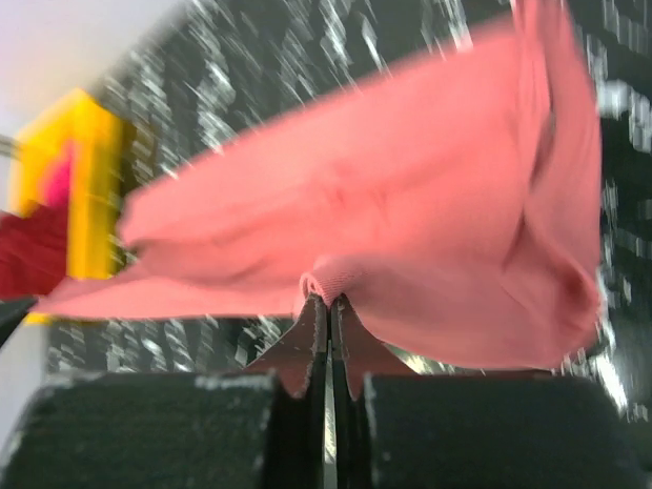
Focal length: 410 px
**Tell me by how much the spot at (103, 308) is farther from the camera than the spot at (269, 410).
(A) 0.047 m
(B) 0.207 m
(C) 0.436 m
(D) 0.098 m**
(C) 0.436 m

**how far away is the spot at (309, 262) from the spot at (536, 176)
(A) 0.231 m
(B) 0.348 m**
(A) 0.231 m

**How far from the camera would you say the spot at (500, 36) is?
(A) 0.176 m
(B) 0.370 m
(C) 0.083 m**
(B) 0.370 m

**which is deeper the spot at (191, 133) or the spot at (9, 240)
(A) the spot at (191, 133)
(B) the spot at (9, 240)**
(B) the spot at (9, 240)

**Between the spot at (536, 176) and the spot at (309, 262), which is further from where the shot was taken?
(A) the spot at (309, 262)
(B) the spot at (536, 176)**
(A) the spot at (309, 262)

